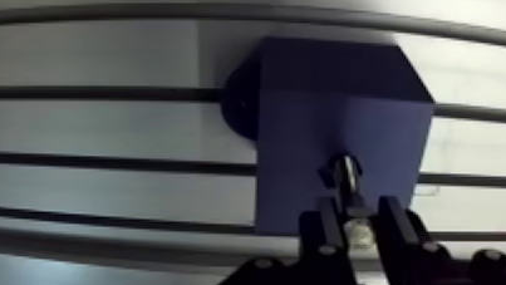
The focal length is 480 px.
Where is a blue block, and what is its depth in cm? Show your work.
Pixel: (339, 136)
Edges: (253, 143), (432, 98)
Apparent span = √((432 - 253)² + (143 - 98)²) = 185 px
Actual span ≈ 7.9 cm
Depth = focal length · actual span / apparent span = 480 · 7.9 / 185 = 20.5 cm
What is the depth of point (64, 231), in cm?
33.3
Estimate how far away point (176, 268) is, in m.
0.335
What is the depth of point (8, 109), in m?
0.275
